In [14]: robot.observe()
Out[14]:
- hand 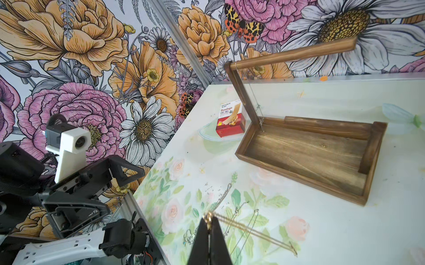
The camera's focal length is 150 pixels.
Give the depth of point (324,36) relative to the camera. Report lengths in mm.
Estimated at 424mm.
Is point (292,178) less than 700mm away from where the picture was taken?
yes
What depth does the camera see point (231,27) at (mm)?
The camera is 569mm from point (231,27).
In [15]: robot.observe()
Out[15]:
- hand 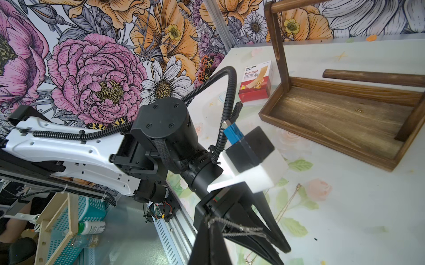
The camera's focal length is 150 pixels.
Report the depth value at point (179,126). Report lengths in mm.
Roughly 175mm from the viewpoint.
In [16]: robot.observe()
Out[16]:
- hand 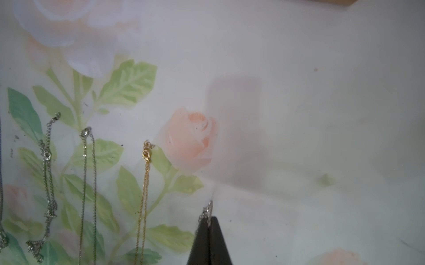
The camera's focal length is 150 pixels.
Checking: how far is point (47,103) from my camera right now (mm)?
Maybe 141mm.
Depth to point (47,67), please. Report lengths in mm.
Its depth is about 132mm.
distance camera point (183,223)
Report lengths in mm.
Its depth is about 145mm.
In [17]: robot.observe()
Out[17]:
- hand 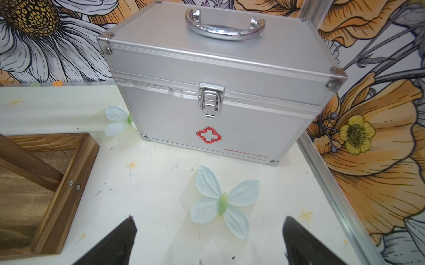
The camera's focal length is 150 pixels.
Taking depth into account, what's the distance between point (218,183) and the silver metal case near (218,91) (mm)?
Roughly 139mm in a straight line.
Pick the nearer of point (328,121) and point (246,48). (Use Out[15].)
Point (328,121).
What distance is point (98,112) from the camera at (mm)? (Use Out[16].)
It's roughly 133mm from the lens.
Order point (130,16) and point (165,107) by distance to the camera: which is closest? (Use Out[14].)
Point (130,16) is closest.
